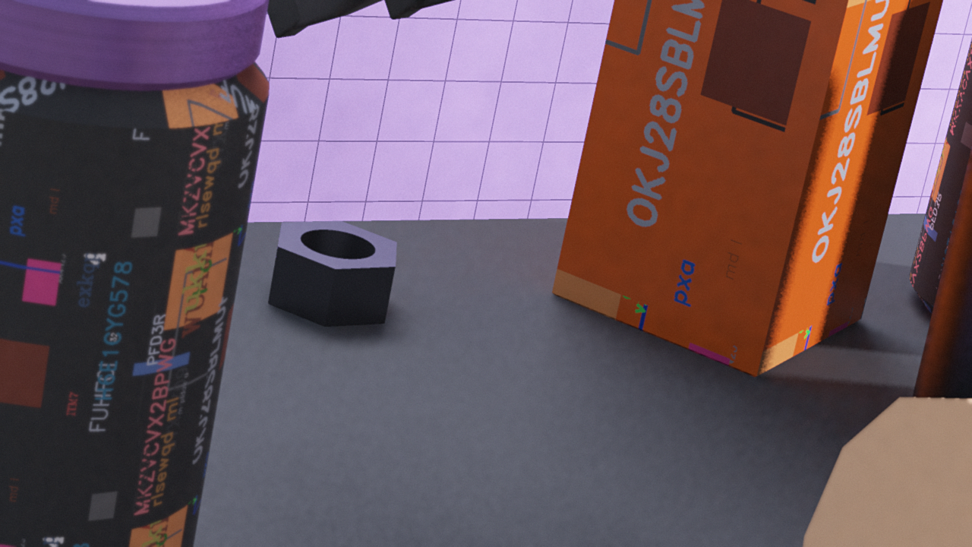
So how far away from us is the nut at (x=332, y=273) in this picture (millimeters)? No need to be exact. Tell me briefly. 723 millimetres from the camera.
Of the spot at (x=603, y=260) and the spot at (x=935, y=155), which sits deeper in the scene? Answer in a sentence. The spot at (x=935, y=155) is the farther one.
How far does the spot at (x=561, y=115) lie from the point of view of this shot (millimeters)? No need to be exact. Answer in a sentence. The spot at (x=561, y=115) sits about 1236 millimetres away.
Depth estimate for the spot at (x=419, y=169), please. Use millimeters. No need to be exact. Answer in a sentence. It's about 1211 millimetres away.
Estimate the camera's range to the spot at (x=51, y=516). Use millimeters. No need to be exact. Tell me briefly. Maybe 482 millimetres.
